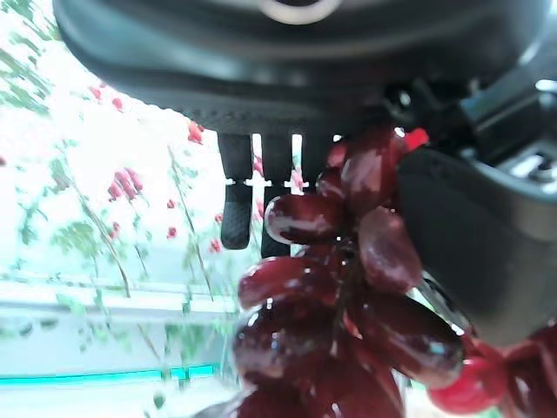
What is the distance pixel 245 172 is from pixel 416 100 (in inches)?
3.78

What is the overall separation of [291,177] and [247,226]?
1.48 inches

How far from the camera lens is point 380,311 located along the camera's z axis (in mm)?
71

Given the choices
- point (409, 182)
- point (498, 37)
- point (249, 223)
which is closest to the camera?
point (498, 37)

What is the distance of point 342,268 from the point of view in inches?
3.29

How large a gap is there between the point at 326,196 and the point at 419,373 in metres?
0.058

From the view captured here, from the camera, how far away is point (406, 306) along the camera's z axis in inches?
2.78

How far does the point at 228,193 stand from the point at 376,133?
0.088 meters

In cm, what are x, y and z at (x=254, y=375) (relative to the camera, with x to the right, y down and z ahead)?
(-0.9, 4.0, 6.6)

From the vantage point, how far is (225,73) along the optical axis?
1.95 inches

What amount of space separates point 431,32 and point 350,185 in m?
0.042

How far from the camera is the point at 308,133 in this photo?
3.25 inches

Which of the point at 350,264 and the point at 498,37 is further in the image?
the point at 350,264

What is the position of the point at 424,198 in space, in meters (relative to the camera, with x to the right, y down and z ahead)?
(0.032, -0.004, 0.063)

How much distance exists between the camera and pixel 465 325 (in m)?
0.065

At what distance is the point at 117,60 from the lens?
48 millimetres

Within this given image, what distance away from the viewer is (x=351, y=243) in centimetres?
8.7

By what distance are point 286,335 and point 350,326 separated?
0.019 meters

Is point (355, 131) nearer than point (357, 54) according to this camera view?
No

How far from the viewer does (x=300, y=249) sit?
92 mm

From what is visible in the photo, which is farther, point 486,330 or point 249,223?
point 249,223

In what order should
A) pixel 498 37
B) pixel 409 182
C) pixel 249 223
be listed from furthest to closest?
pixel 249 223
pixel 409 182
pixel 498 37

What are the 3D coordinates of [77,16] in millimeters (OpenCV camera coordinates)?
(-34, -32, 42)
